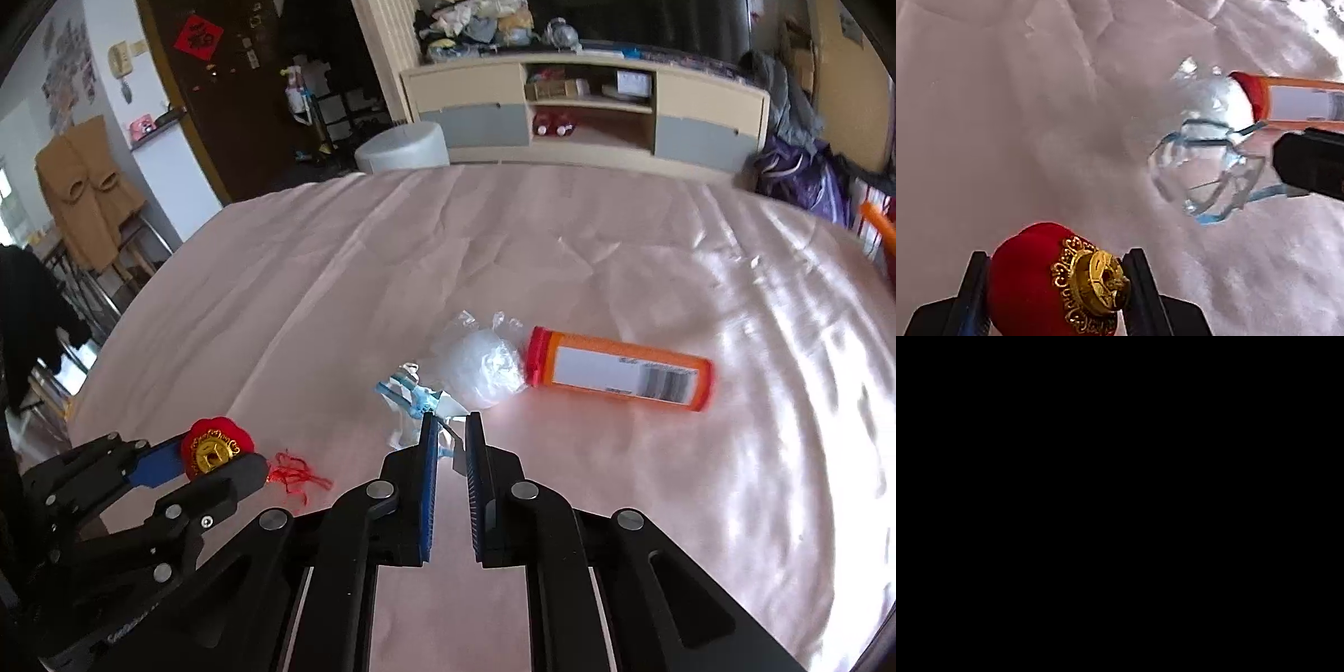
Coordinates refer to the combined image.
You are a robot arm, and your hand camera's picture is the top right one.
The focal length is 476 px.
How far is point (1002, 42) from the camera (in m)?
0.262
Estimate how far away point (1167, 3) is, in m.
0.314
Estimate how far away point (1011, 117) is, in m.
0.224
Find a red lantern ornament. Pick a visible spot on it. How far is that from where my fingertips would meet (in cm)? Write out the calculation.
Where the fingertips would meet: pixel (1059, 269), depth ≈ 13.1 cm
Red lantern ornament: pixel (1051, 309), depth ≈ 9.5 cm
Forward = object depth - fingertip depth = 9.5 - 13.1 = -3.6 cm
Right of the fingertips ≈ -0.2 cm
Down from the fingertips ≈ -0.1 cm
Distance = sqrt(forward^2 + right^2 + down^2) = sqrt((-3.6)^2 + (-0.2)^2 + (-0.1)^2) = 3.6 cm
